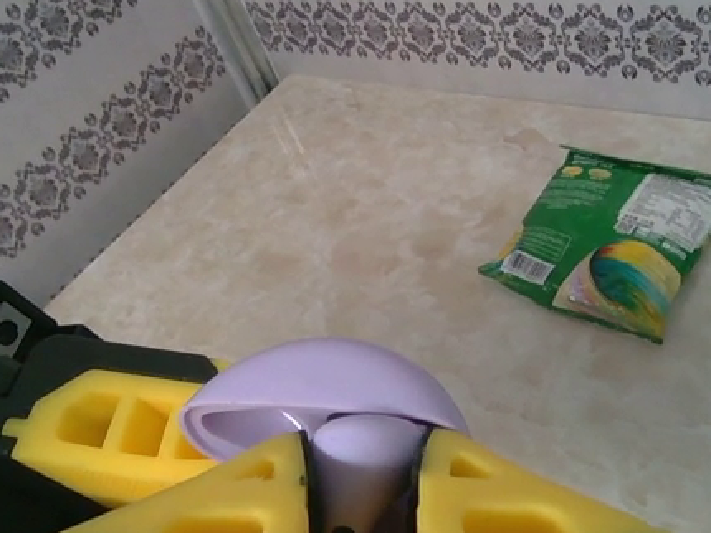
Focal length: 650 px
I'd like the distance from the camera to the spot at pixel (x=181, y=403). Report lengths in centimetres.
Answer:
12.4 centimeters.
Estimate the distance that separates the spot at pixel (x=559, y=406) and the spot at pixel (x=609, y=239). Report lengths in centimetres.
Answer:
12.3 centimeters.
Depth reading at the spot at pixel (x=559, y=406), in centimetres?
Answer:
41.4 centimeters.
which of the spot at pixel (x=238, y=154) and the spot at pixel (x=326, y=432) does the camera see from farther away
Answer:
The spot at pixel (x=238, y=154).
How much further from the lens than the spot at pixel (x=609, y=239) is the spot at pixel (x=443, y=192), in centimetres?
Answer:
13.4 centimeters.
Any idea how far the spot at pixel (x=326, y=432) is from the spot at pixel (x=181, y=403), in centimetres?
Answer:
4.7 centimeters.
Tell me how far into the scene the spot at pixel (x=592, y=527) sits, measured from the camera. Report lengths in centimetres.
Answer:
6.7 centimeters.
